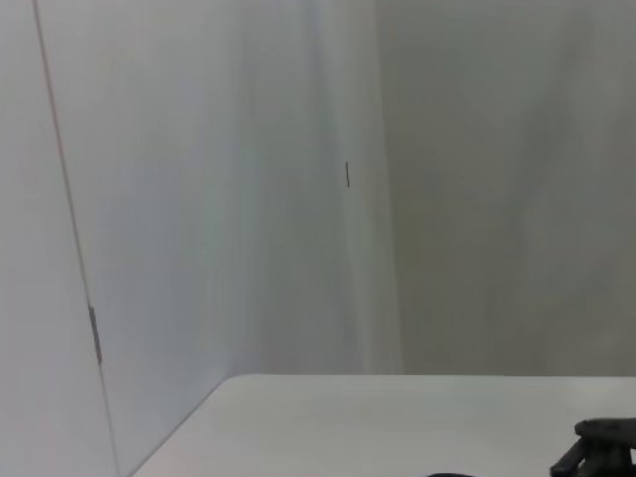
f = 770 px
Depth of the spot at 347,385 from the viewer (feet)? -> 2.5 feet
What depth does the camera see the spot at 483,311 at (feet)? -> 5.6 feet
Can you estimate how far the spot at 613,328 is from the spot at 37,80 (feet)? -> 4.7 feet
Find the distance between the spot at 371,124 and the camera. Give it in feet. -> 4.9 feet
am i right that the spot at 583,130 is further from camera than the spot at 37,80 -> yep
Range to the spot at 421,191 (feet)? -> 5.4 feet
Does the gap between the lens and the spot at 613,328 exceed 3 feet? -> yep
